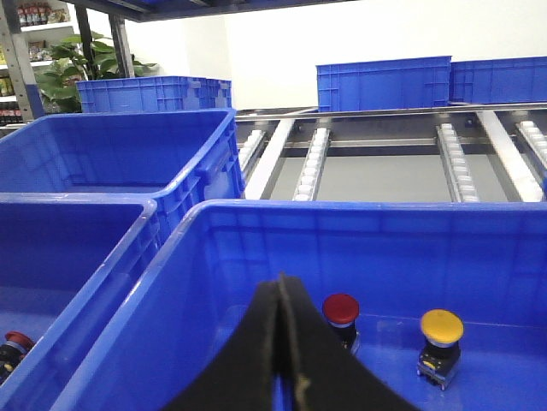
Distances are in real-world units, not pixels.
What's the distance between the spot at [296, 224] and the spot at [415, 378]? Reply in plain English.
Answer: They're about 0.207 m apart.
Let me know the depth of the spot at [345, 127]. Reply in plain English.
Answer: 1.119 m.
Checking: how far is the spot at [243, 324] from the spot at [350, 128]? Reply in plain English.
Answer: I'd say 1.071 m.
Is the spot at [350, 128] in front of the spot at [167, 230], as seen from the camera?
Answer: no
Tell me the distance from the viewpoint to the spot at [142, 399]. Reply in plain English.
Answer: I'd estimate 0.365 m.
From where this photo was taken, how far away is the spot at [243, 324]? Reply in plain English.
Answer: The depth is 0.089 m.
